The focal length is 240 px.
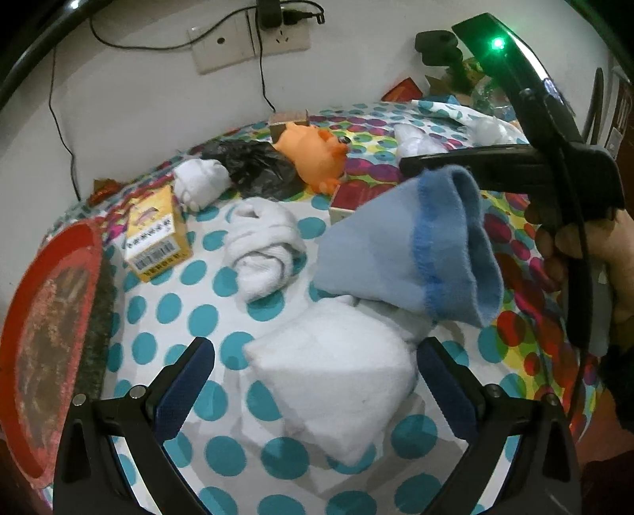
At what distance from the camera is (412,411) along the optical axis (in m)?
0.103

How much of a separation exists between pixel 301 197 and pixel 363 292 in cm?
13.0

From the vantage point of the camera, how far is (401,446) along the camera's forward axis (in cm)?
9.3

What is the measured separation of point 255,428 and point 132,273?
174 mm

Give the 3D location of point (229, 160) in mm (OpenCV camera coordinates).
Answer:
(-81, -102, 203)

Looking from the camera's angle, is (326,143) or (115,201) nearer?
(326,143)

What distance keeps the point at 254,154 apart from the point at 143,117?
9.59 inches

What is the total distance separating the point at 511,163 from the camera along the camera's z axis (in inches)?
2.91

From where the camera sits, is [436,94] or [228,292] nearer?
[228,292]

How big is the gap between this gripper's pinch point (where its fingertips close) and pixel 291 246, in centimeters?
5.4

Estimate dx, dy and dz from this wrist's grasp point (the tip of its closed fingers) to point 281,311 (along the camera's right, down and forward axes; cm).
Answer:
(-2.0, -0.9, 1.6)

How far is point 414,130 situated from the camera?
0.196 meters

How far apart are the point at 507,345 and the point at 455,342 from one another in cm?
4.0

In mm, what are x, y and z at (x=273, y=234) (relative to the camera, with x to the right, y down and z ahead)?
(-25, -20, 141)

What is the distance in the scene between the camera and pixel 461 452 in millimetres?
84

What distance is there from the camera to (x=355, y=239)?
108 mm

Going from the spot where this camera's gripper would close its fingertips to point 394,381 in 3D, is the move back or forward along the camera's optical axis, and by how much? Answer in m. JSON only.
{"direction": "back", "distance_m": 0.041}

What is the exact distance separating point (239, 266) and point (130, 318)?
0.110 metres

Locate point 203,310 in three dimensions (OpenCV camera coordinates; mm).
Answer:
(-76, 28, 151)

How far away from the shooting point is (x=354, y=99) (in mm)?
354

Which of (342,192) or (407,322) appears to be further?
(342,192)

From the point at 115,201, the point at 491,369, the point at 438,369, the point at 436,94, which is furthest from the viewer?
the point at 436,94

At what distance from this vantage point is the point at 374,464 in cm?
9.0

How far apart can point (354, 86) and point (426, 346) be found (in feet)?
1.391

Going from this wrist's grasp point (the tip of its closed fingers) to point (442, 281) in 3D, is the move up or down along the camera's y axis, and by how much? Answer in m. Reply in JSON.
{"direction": "up", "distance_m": 0.031}

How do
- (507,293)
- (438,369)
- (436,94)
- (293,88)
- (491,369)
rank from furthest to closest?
(436,94), (293,88), (507,293), (491,369), (438,369)

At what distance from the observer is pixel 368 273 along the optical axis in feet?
0.338
